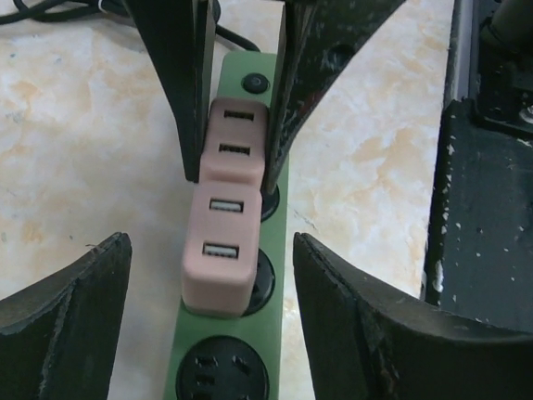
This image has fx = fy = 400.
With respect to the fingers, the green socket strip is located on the right.
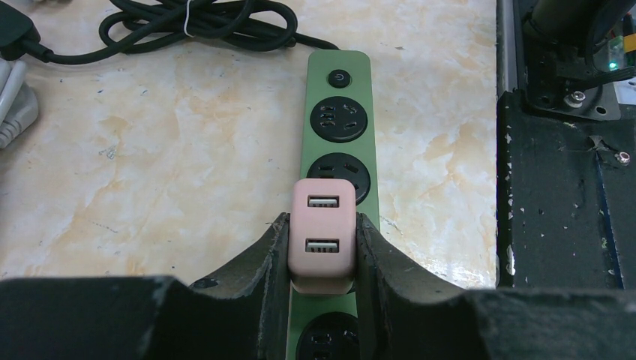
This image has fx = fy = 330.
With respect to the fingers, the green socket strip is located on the right.
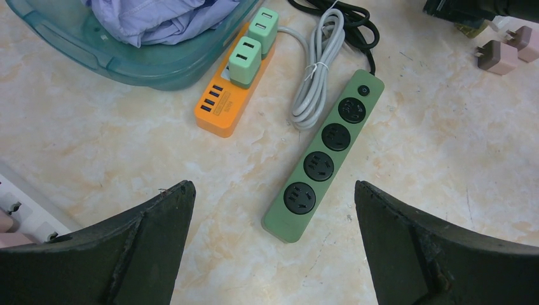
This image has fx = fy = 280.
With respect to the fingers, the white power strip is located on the left.
